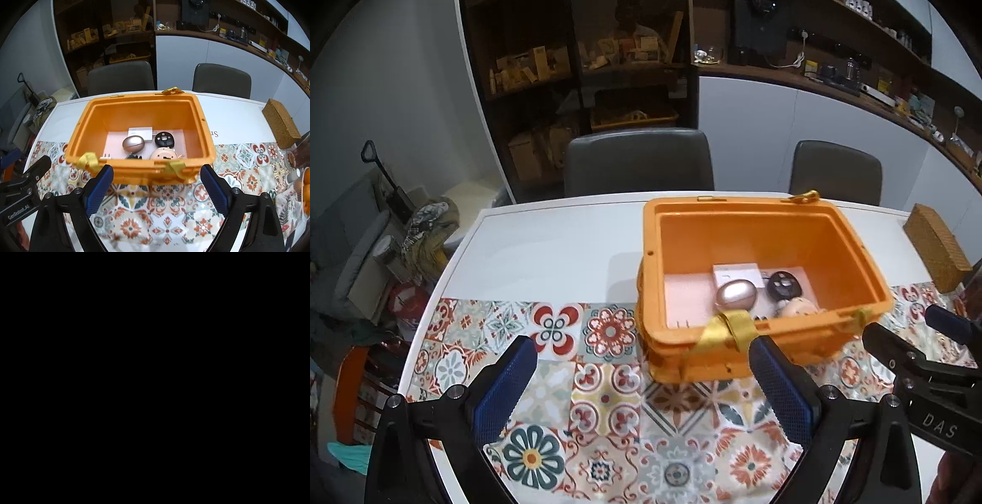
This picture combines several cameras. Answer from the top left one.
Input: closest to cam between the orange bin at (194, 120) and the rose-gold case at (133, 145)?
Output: The orange bin sits closer.
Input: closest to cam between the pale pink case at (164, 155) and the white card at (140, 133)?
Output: The pale pink case sits closer.
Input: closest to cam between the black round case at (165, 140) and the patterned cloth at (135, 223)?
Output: The patterned cloth sits closer.
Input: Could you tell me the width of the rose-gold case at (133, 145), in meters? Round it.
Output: Probably around 0.06 meters.
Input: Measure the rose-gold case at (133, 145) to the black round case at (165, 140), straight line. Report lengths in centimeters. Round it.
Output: My estimate is 9 centimeters.
